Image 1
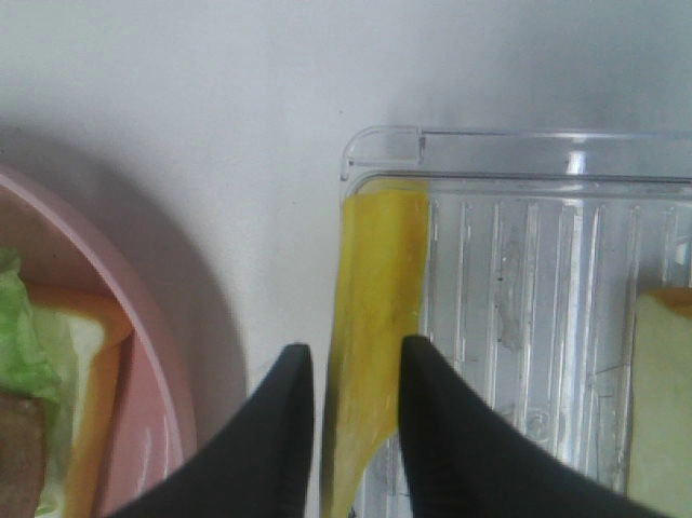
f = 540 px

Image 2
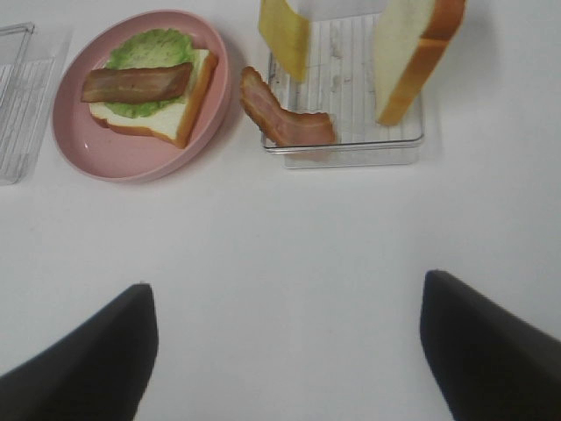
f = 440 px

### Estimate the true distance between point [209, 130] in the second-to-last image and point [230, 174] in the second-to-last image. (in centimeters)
1.7

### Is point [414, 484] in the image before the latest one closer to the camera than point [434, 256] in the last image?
Yes.

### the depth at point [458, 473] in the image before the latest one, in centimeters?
7.0

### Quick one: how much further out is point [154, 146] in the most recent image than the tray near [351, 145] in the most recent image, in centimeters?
10.4

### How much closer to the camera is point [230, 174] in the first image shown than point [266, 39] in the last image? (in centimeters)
20.2

